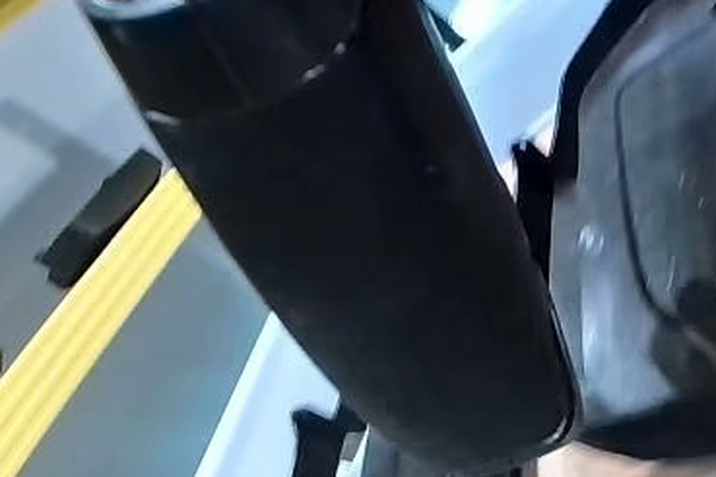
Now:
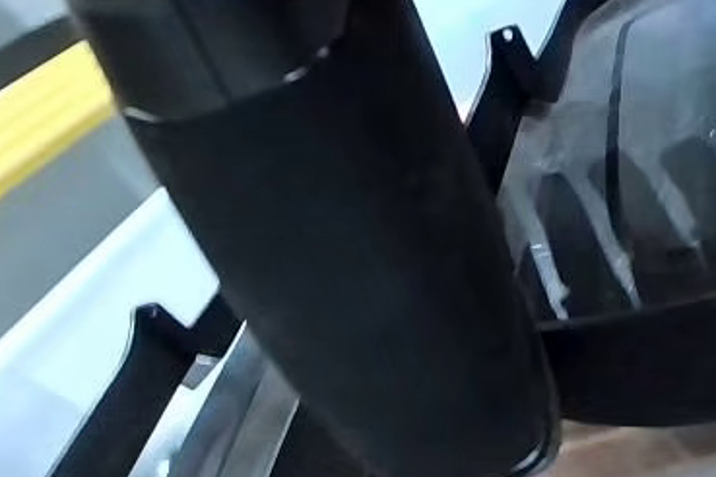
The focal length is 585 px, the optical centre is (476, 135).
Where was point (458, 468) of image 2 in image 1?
on the gripper
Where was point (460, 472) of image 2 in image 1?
on the gripper
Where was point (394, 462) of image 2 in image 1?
on the gripper
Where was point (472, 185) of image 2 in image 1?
on the gripper
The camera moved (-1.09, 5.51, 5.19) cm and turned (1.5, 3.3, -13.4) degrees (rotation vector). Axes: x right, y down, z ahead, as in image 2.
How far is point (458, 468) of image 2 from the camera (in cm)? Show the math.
Match in image 1: it moves with the camera, so can't triangulate
Estimated depth ~ 7.6 cm
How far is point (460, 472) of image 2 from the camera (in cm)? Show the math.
Match in image 1: it moves with the camera, so can't triangulate
Estimated depth ~ 7.6 cm
